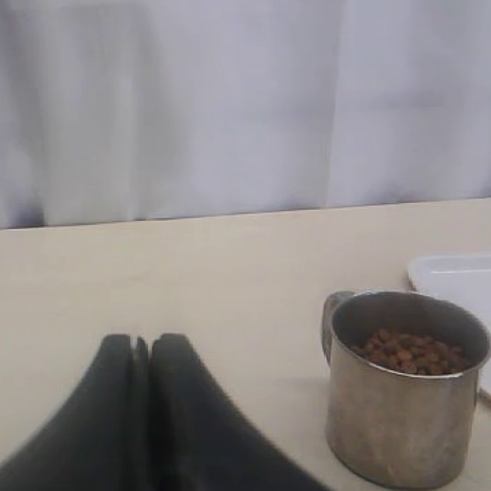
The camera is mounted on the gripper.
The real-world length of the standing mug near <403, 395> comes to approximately 11 cm.
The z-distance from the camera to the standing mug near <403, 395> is 34 cm.
